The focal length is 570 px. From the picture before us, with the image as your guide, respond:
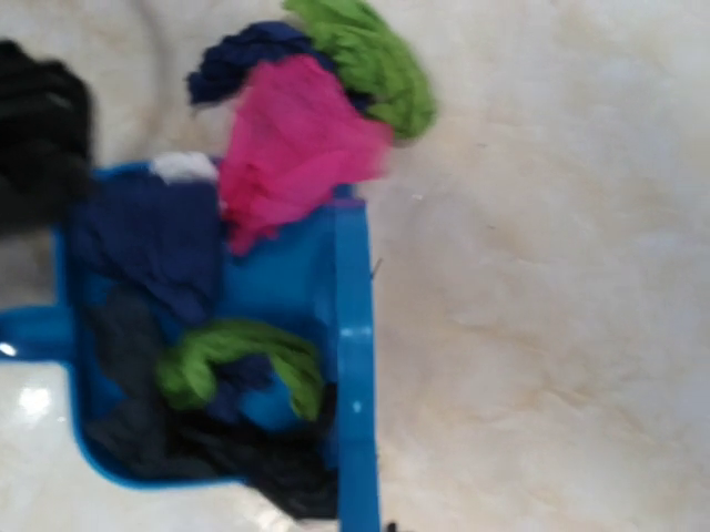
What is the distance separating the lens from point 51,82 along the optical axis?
3.40 inches

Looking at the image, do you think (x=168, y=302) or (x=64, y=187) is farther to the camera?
(x=168, y=302)

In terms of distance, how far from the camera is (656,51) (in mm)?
241

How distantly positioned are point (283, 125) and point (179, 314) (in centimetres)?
7.2

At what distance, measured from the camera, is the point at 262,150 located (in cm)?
18.6

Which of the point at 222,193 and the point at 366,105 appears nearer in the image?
the point at 222,193

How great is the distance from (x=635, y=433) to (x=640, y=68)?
174 millimetres

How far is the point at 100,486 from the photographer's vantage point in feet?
0.705

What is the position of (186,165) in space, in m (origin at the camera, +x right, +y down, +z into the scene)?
(-0.055, -0.034, 0.184)

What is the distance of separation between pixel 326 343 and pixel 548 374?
0.333 feet

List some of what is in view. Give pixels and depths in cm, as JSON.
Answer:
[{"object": "green wad", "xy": [372, 55], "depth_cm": 20.5}, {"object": "pink wad", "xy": [294, 145], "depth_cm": 18.6}]

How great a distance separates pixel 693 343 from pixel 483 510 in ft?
0.431

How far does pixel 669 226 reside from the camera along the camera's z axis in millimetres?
246

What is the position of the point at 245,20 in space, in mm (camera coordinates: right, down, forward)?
(-42, -99, 214)

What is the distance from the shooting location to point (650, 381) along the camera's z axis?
248 mm

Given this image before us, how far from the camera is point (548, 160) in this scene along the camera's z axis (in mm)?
235

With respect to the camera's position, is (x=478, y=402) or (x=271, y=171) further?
(x=478, y=402)

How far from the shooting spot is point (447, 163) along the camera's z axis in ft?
0.749
